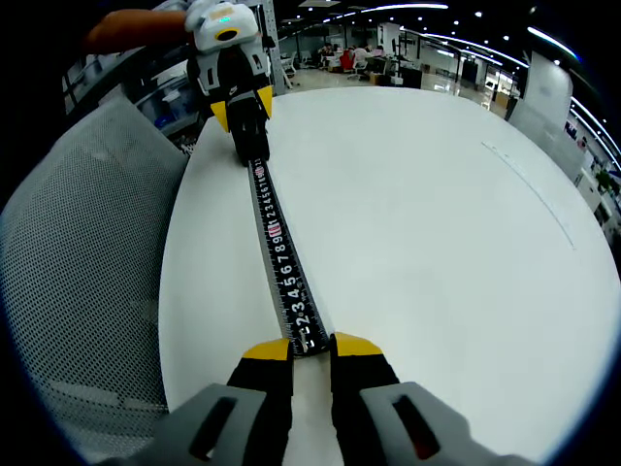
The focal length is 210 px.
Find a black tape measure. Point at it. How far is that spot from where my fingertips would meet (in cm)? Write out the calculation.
Where the fingertips would meet: pixel (320, 333), depth ~ 12.5 cm
Black tape measure: pixel (296, 310), depth ~ 12.7 cm
Ahead = object depth - fingertip depth = 12.7 - 12.5 = 0.2 cm
Right of the fingertips ~ -1.5 cm
Down from the fingertips ~ -1.6 cm
Straight-line distance = sqrt(ahead**2 + right**2 + down**2) = sqrt(0.2**2 + (-1.5)**2 + (-1.6)**2) = 2.2 cm
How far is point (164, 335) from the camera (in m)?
0.127
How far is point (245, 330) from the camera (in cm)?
13.1
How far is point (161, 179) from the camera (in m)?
0.254
